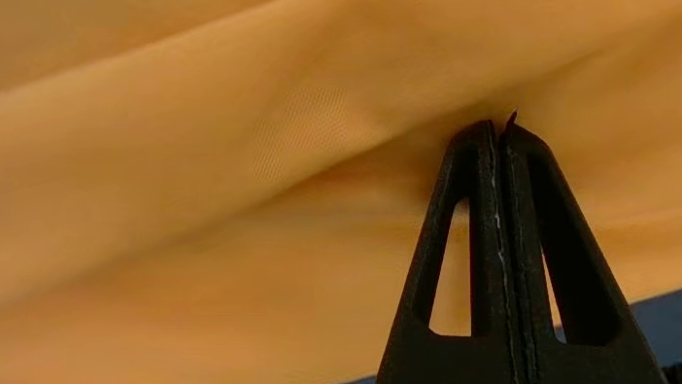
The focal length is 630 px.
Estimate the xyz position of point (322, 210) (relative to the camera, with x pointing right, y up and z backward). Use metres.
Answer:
(-0.004, -0.004, -0.144)

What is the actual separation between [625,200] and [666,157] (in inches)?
0.55

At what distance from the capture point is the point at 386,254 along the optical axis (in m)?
0.147

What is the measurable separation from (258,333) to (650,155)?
0.102 meters

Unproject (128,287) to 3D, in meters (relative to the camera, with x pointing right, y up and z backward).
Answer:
(-0.047, -0.021, -0.151)

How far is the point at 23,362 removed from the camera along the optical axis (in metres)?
0.155

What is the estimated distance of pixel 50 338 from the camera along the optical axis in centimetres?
15.4

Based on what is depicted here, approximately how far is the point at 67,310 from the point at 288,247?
50 millimetres

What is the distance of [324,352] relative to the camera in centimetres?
15.7

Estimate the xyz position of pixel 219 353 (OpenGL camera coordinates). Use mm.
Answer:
(-28, -38, -157)

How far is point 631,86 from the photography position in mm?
129

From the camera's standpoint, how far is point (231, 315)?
15.4cm

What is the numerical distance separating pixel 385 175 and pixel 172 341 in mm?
64

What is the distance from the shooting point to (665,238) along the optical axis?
14.7cm

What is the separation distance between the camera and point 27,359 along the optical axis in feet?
0.510

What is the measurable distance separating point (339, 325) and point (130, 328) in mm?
47

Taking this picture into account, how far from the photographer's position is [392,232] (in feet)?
0.477
